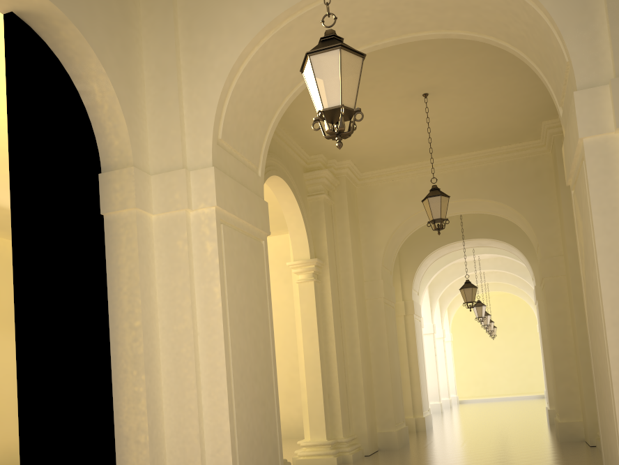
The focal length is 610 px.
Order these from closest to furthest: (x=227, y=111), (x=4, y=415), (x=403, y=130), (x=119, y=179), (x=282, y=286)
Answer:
(x=119, y=179)
(x=227, y=111)
(x=403, y=130)
(x=4, y=415)
(x=282, y=286)

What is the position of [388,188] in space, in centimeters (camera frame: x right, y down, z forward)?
(190, -103, 1498)

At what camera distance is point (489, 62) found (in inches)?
412

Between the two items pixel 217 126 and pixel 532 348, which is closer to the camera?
pixel 217 126

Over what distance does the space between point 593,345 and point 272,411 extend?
363cm

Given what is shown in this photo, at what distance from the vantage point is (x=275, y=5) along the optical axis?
6.84 meters

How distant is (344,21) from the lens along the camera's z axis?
23.9ft

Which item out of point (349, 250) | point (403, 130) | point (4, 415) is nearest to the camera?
point (403, 130)

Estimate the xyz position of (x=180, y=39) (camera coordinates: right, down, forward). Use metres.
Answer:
(-1.41, -2.08, 7.16)

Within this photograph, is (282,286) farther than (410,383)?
Yes

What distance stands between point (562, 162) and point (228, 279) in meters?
8.89

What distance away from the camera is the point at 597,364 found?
587cm

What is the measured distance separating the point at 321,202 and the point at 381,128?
203 centimetres

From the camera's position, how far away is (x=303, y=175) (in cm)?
1359

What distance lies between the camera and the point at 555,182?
533 inches

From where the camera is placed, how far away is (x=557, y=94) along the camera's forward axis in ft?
22.3

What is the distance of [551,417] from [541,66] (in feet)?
41.7

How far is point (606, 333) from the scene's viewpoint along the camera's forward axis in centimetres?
511

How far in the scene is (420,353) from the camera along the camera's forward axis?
1890cm

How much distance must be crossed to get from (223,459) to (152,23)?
4789 millimetres

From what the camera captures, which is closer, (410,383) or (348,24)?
(348,24)

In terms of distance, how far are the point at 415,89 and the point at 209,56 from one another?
5.13 m

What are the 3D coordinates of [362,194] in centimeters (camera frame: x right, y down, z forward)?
(130, -90, 1515)
